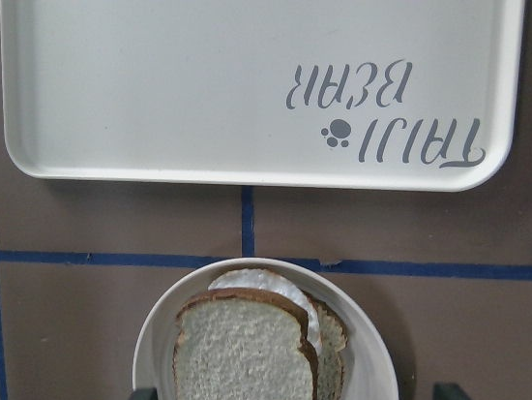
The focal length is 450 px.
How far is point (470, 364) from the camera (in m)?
0.311
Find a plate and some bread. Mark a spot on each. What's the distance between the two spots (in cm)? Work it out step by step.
Plate: at (368, 94), depth ≈ 30.6 cm
Bread: at (245, 360), depth ≈ 30.2 cm
Difference in the image plane ≈ 19.8 cm
Depth difference = 30.6 − 30.2 = 0.4 cm
Distance = √(difference in the image plane² + depth difference²) = √(19.8² + 0.4²) = 19.8 cm
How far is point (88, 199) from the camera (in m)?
0.372
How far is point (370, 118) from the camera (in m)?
0.308
